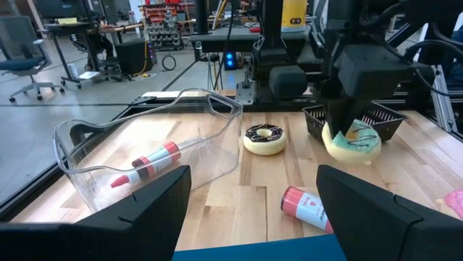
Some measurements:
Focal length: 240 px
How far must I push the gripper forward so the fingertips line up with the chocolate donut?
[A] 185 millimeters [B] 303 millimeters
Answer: B
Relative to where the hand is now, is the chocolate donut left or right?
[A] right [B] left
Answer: A
